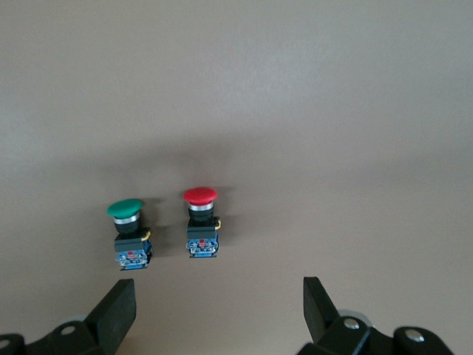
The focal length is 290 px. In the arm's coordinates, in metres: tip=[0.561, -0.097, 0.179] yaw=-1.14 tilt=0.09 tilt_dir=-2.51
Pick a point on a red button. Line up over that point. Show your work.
Red button: at (199, 196)
Where the gripper would land: (224, 195)
Offset right in the image: about -0.028 m
Offset up in the image: about 0.006 m
Image right, in the arm's axes = (cos(yaw), sin(yaw)) = (cos(-1.14), sin(-1.14)) = (0.418, -0.909)
Image up, in the arm's axes = (-sin(yaw), cos(yaw)) = (0.909, 0.418)
Move = offset right * image right + offset up * image up = -0.028 * (0.418, -0.909) + 0.006 * (0.909, 0.418) = (-0.006, 0.028) m
Goal = tip + move = (0.561, -0.097) + (-0.006, 0.028) = (0.555, -0.069) m
Distance to move = sqrt((-0.006)^2 + 0.028^2) = 0.029 m
Already lined up (within 0.02 m)? 0.029 >= 0.02, so no
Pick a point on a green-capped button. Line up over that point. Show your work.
Green-capped button: at (122, 210)
Where the gripper would land: (224, 195)
Offset right in the image: about -0.115 m
Offset up in the image: about -0.008 m
Image right, in the arm's axes = (cos(yaw), sin(yaw)) = (cos(-1.14), sin(-1.14)) = (0.418, -0.909)
Image up, in the arm's axes = (-sin(yaw), cos(yaw)) = (0.909, 0.418)
Move = offset right * image right + offset up * image up = -0.115 * (0.418, -0.909) + (-0.008) * (0.909, 0.418) = (-0.055, 0.101) m
Goal = tip + move = (0.561, -0.097) + (-0.055, 0.101) = (0.506, 0.004) m
Distance to move = sqrt((-0.055)^2 + 0.101^2) = 0.115 m
Already lined up (within 0.02 m)? 0.115 >= 0.02, so no
